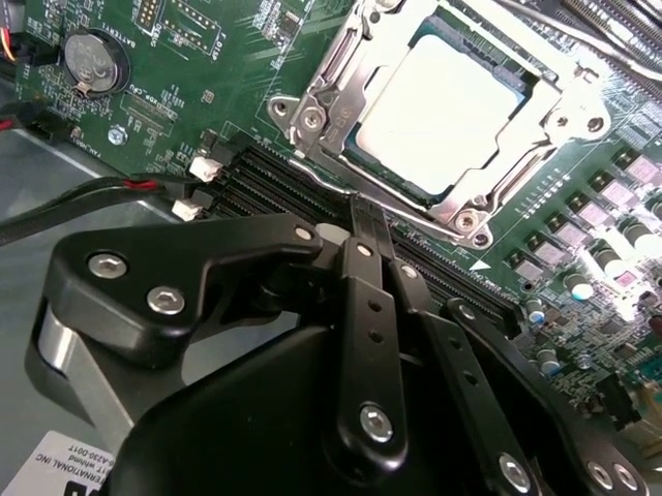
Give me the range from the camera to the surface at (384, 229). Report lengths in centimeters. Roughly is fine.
14 cm from the camera.

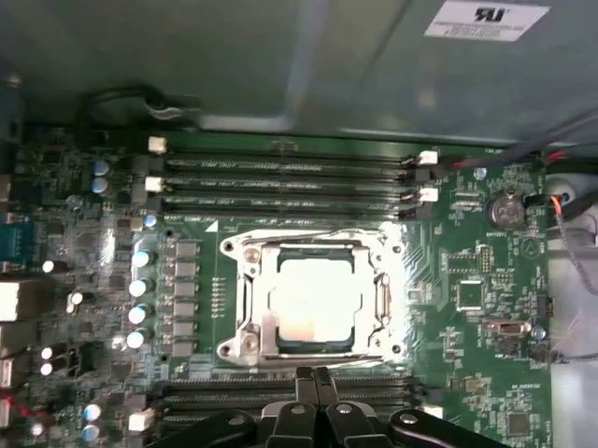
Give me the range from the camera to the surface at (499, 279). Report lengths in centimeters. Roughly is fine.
22 cm from the camera.

